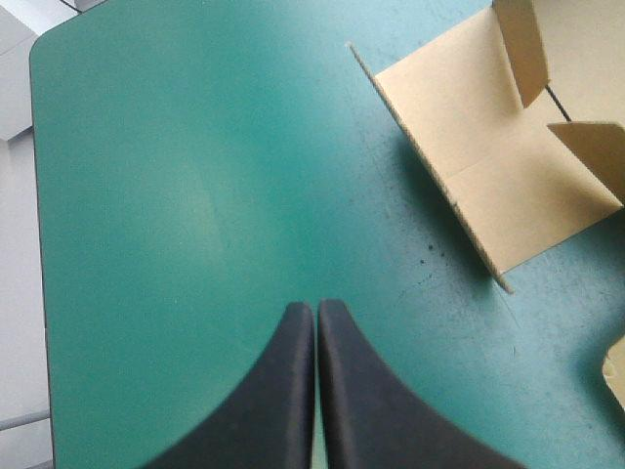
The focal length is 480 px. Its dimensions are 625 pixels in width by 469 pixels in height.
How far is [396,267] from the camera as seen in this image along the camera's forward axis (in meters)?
0.39

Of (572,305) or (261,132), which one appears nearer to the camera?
(572,305)

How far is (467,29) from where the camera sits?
43.3 centimetres

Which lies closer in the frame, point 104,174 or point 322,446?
point 322,446

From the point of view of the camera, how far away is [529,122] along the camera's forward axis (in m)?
0.39

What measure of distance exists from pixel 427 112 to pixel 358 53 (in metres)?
0.10

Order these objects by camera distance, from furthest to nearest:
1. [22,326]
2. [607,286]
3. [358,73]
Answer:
[22,326] > [358,73] > [607,286]

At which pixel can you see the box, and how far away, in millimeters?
[488, 165], 387 millimeters

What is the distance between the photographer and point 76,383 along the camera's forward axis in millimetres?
445

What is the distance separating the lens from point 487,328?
0.35 m

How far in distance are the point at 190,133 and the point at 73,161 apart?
14.3cm

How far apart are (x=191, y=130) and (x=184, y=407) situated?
263 mm

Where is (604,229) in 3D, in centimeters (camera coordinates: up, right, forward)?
(-1.3, 21.2, 35.0)

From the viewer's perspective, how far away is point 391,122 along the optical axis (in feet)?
1.41

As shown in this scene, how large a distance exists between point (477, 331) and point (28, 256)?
5.773 feet

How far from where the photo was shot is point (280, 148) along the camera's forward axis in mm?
457

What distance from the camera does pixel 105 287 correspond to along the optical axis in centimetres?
46.8

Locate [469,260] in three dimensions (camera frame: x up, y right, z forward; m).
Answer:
(-0.038, 0.123, 0.372)
